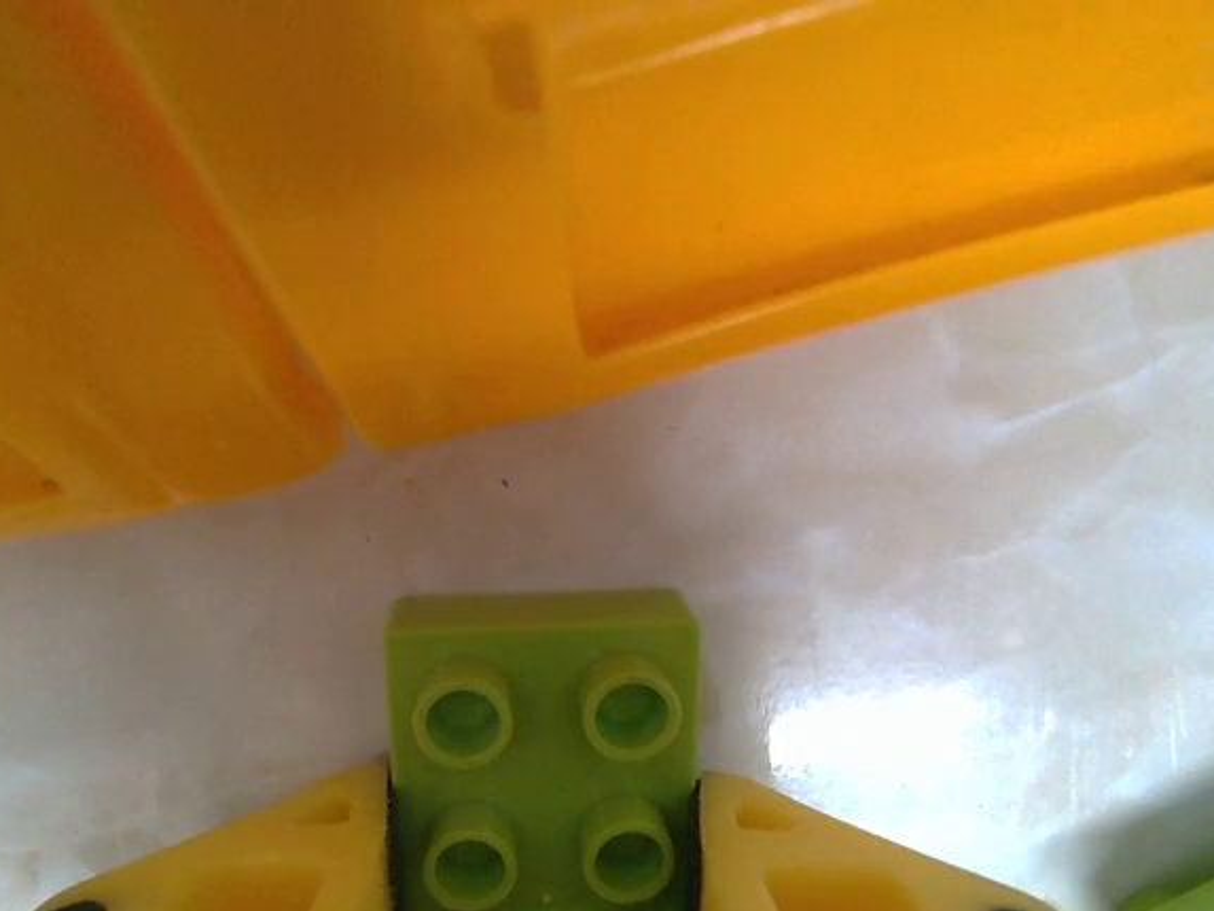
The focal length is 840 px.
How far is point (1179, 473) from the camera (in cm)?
9.1
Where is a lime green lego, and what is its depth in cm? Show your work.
Position in the image: (541, 710)
Endpoints: (397, 804), (689, 804)
Size in the image = 689 - 397 = 292 px
Real size ~ 2.9 cm
Depth = focal length * real size / size in the image = 840 * 2.9 / 292 = 8.3 cm
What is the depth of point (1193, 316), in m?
0.087
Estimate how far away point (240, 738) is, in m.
0.093
